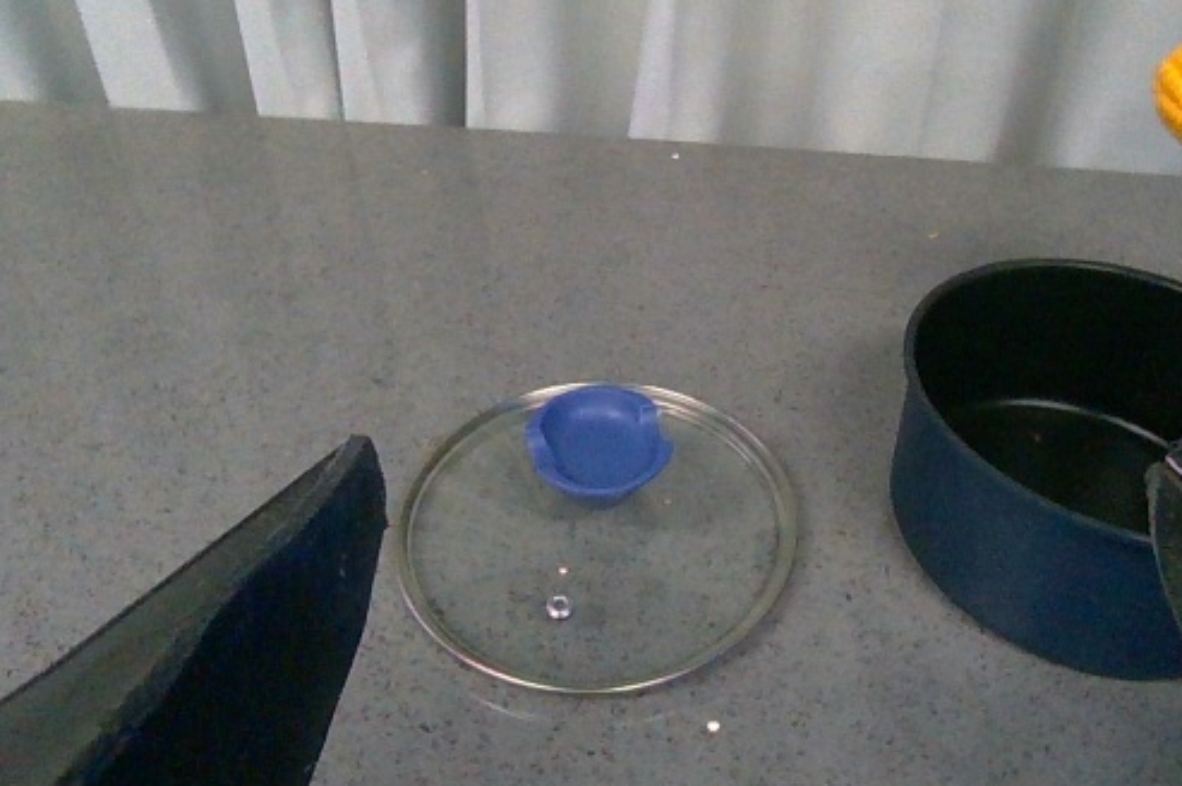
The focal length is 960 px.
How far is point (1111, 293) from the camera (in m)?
0.434
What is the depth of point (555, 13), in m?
0.690
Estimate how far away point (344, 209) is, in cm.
64.7
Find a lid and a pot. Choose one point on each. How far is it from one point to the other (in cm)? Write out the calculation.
Lid: pixel (552, 590), depth ~ 38.0 cm
Pot: pixel (1058, 375), depth ~ 46.6 cm
Offset in the image plane ~ 24.8 cm
Depth offset = 46.6 - 38.0 = 8.6 cm
Total distance = sqrt(offset in the image plane**2 + depth offset**2) = sqrt(24.8**2 + 8.6**2) = 26.2 cm
